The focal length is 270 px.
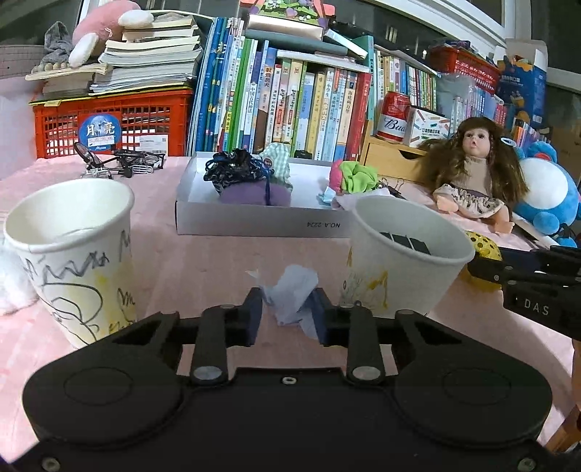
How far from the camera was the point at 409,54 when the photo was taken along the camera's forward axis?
1.756 feet

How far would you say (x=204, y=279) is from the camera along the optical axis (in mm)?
202

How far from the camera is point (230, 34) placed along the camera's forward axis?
0.398m

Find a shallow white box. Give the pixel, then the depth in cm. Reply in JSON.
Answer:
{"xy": [254, 225], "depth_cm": 26.3}

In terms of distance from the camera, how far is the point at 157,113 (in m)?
0.425

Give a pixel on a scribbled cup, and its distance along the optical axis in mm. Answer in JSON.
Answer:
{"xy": [73, 254], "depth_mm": 81}

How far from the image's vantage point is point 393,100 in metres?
0.509

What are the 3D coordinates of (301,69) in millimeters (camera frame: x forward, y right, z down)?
(485, 24, -325)

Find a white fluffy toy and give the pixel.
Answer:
(11, 279)

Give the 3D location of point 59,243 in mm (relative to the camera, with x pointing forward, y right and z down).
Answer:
(75, -87, 5)

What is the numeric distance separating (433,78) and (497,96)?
29.9cm

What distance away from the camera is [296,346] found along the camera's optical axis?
16.2 centimetres

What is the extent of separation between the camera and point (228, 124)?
19.51 inches

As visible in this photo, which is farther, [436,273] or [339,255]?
[339,255]

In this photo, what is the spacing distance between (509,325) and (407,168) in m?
0.467

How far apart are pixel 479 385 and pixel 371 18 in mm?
919

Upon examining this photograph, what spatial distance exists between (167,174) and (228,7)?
0.596 meters

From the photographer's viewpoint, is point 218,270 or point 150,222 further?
point 150,222

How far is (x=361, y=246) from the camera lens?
135 millimetres

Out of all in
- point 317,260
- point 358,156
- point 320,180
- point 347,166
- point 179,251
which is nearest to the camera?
point 179,251
